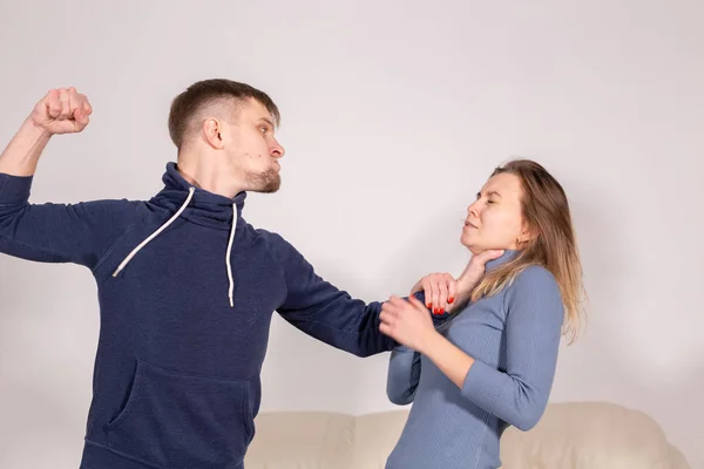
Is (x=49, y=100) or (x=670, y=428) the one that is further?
(x=670, y=428)

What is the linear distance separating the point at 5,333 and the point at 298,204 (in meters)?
1.13

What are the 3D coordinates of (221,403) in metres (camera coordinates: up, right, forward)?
(-0.36, -0.28, 1.91)

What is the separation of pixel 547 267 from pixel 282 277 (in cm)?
61

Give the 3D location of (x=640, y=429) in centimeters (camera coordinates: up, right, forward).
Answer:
(-65, 95, 298)

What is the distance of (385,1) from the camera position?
336cm

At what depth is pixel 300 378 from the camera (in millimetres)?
3277

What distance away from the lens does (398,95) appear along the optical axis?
334cm

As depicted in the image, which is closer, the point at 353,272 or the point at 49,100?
the point at 49,100

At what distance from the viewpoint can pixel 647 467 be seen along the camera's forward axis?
285cm

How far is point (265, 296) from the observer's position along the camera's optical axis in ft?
6.63

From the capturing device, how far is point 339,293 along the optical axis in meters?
2.29

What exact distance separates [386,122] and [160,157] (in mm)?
833

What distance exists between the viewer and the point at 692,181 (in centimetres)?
330

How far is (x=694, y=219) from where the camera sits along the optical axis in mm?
3283

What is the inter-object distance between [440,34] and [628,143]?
0.80 metres

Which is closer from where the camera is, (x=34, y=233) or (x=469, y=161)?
(x=34, y=233)

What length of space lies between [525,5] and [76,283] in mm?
1936

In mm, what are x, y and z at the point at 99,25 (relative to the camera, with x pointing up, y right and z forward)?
(764, -923, 3281)

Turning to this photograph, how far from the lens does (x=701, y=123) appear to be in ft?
10.9

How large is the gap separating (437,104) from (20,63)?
5.02 ft
